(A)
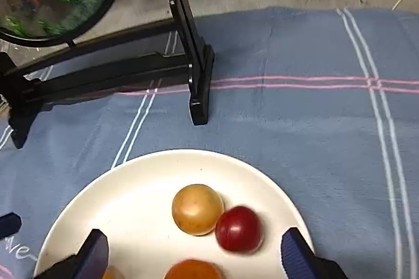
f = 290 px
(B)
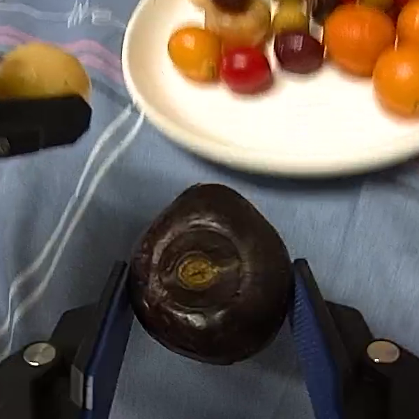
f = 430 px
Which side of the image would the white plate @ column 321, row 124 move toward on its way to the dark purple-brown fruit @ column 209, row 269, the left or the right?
Left.
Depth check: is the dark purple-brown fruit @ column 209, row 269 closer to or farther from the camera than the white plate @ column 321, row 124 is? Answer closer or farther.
Closer.
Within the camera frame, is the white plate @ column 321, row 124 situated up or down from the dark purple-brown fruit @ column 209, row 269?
Up.
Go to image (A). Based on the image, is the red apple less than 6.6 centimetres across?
Yep.
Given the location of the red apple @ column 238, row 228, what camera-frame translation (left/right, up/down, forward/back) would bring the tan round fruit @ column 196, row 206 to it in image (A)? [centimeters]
3.2 centimetres to the right / 1.2 centimetres down / 2.8 centimetres back.
